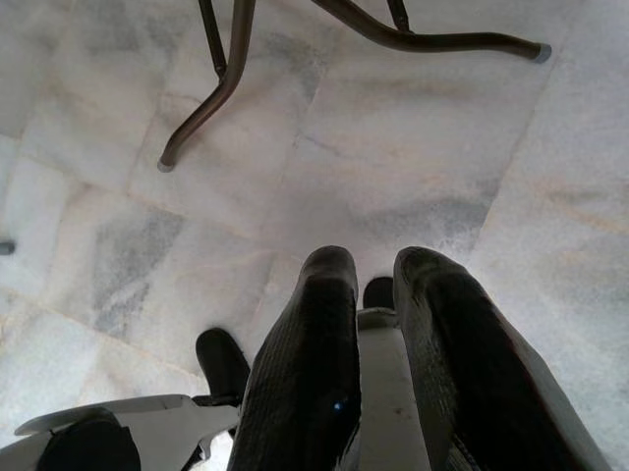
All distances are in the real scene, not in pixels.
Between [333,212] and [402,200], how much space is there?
113mm

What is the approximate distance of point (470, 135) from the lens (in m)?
0.62

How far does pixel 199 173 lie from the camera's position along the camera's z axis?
714 mm

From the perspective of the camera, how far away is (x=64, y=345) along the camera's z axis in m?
0.74

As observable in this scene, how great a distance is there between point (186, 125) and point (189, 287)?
27.9 cm

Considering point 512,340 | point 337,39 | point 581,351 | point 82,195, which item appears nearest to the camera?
point 512,340

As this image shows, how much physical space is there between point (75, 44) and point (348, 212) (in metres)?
0.70

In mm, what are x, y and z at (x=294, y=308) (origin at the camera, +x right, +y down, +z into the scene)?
(-4, 14, 70)

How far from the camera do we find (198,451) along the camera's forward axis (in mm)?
448

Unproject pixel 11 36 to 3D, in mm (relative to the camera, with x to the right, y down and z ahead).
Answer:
(-683, -435, 884)

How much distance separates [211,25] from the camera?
0.56m

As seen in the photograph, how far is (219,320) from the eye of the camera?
675 mm

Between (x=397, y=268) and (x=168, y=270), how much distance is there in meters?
0.68

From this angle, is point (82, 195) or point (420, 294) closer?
point (420, 294)

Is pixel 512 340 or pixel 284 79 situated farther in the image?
pixel 284 79

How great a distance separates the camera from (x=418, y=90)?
64.4 cm

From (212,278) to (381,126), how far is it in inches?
15.20

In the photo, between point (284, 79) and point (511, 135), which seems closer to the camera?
point (511, 135)

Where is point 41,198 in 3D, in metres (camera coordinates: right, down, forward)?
(-0.557, -0.065, 0.796)

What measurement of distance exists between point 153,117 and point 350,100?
37.8 centimetres

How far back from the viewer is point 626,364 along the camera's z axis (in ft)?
1.81

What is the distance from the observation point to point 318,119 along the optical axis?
2.214 feet

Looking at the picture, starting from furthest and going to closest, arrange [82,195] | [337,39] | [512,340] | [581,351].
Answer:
[82,195], [337,39], [581,351], [512,340]
